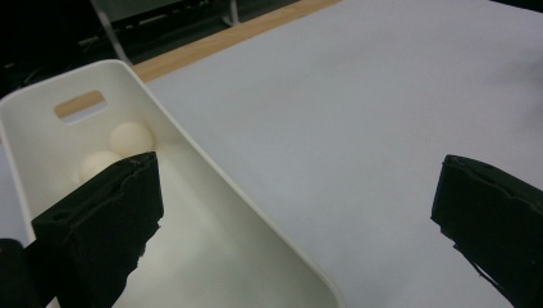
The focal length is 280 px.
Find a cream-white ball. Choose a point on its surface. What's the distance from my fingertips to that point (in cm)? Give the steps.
Where the fingertips would meet: pixel (295, 172), depth ≈ 11.4 cm
Cream-white ball: pixel (131, 137), depth ≈ 28.1 cm
Ahead = object depth - fingertip depth = 28.1 - 11.4 = 16.7 cm
Right of the fingertips ≈ -15.2 cm
Down from the fingertips ≈ -2.4 cm
Straight-line distance = sqrt(ahead^2 + right^2 + down^2) = sqrt(16.7^2 + (-15.2)^2 + (-2.4)^2) = 22.7 cm
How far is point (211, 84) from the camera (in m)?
0.38
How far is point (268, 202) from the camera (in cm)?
25.2
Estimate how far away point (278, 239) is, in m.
0.13
